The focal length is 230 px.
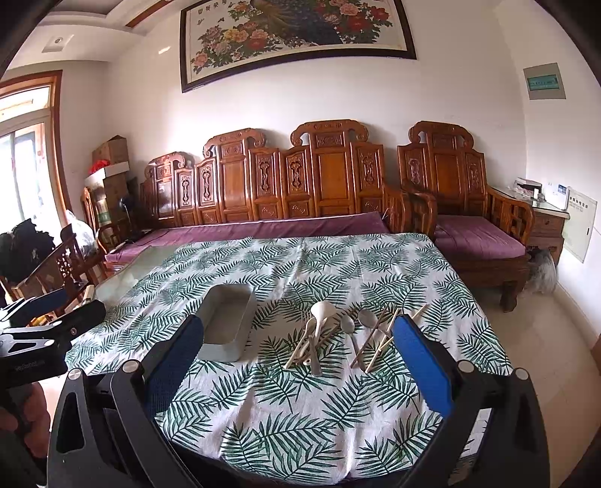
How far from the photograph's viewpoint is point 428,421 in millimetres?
243

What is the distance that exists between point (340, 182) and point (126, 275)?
1.333m

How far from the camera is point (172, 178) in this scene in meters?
1.685

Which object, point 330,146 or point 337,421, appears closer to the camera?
point 337,421

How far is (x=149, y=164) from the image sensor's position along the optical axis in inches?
66.20

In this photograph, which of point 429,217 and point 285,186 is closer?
point 429,217

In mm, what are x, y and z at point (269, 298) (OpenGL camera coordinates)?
(-76, -116, -593)

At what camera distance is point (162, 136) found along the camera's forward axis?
1.590m

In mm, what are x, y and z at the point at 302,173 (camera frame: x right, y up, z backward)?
(22, 532, -1485)

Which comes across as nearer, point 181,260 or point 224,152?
point 181,260

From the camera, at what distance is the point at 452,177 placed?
1.263 metres

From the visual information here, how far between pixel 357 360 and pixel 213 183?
5.339ft

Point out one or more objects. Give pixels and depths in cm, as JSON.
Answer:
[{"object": "white spoon", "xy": [322, 314], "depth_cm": 47.7}, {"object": "fork", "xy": [311, 345], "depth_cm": 42.0}, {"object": "utensils", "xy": [347, 324], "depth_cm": 46.4}, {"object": "carved wooden bench", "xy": [301, 188], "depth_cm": 150.7}, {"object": "tin", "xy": [227, 323], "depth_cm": 51.3}]

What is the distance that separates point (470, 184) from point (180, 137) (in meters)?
2.257

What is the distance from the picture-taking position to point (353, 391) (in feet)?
1.076

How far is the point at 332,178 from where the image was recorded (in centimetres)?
145.2

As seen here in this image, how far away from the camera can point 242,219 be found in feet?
5.394

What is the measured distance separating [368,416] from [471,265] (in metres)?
0.935
